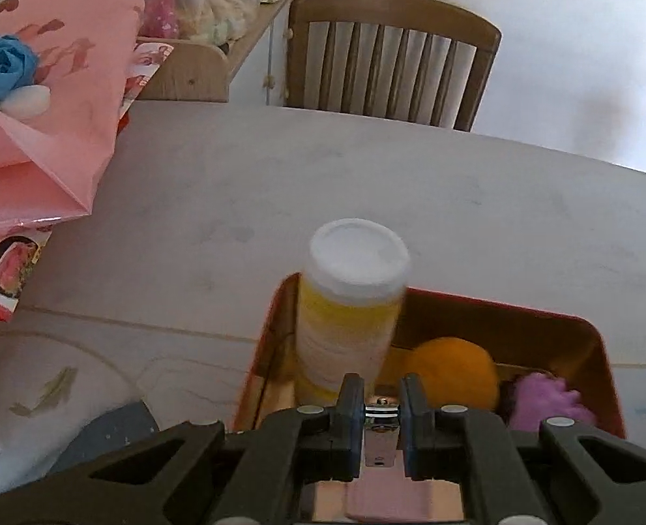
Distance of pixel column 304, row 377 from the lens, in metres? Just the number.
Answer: 0.236
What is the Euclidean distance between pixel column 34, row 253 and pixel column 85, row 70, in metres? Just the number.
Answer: 0.154
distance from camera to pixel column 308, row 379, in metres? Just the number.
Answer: 0.235
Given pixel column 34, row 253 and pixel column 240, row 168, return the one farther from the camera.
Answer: pixel column 240, row 168
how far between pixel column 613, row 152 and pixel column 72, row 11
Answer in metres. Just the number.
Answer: 1.312
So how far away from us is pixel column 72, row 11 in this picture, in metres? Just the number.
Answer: 0.373
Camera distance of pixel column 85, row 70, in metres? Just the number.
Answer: 0.293
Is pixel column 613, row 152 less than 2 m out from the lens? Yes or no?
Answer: Yes
